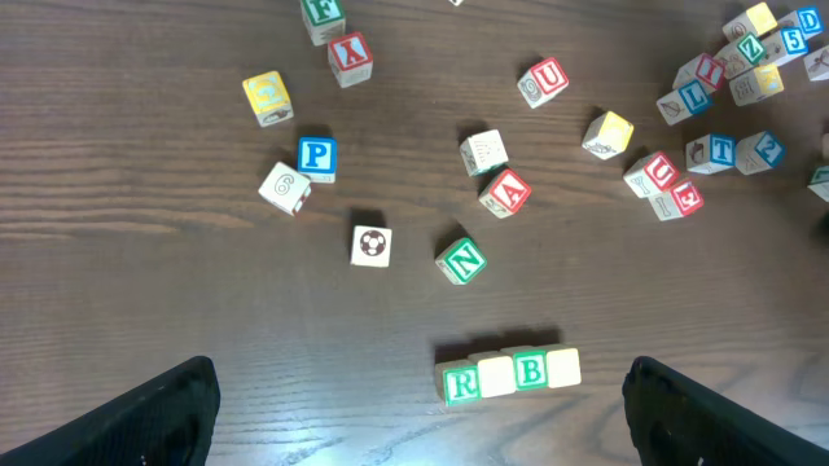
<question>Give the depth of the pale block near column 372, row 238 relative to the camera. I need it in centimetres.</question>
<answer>34.0cm</answer>
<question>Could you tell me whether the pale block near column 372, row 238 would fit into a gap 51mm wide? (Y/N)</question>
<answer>Y</answer>
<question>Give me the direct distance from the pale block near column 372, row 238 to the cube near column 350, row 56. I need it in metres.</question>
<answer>0.157m</answer>
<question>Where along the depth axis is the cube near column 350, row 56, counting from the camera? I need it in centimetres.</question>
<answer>35.6cm</answer>
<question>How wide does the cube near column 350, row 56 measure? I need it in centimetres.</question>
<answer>3.5cm</answer>
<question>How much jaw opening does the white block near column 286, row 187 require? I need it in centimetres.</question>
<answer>3.5cm</answer>
